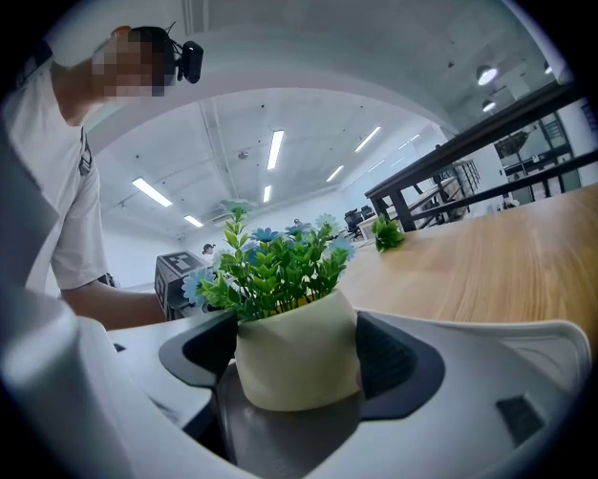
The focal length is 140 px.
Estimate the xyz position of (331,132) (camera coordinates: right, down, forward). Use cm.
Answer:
(97.9, -325.4, 374.9)

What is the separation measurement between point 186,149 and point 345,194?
586.4cm

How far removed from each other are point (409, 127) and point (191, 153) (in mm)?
5928

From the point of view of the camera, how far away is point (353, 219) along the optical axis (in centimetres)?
555.5

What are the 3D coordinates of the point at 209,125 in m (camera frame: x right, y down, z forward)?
(-1.556, -2.000, 1.888)

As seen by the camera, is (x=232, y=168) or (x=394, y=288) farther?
(x=232, y=168)

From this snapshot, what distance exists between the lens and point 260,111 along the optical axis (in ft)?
7.33

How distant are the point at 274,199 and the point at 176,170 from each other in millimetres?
4128

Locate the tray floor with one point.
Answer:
(280, 446)

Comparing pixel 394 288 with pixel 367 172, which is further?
pixel 367 172

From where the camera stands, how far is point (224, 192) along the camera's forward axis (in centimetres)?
439.9

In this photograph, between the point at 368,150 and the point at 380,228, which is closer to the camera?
the point at 380,228

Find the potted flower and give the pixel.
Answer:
[296,364]

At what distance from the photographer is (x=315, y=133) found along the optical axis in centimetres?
356.6

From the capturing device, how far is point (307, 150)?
14.015ft

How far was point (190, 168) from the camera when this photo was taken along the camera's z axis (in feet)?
8.74

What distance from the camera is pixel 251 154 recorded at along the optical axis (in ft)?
11.21

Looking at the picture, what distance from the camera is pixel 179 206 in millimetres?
3621

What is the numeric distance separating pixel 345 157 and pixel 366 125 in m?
1.60
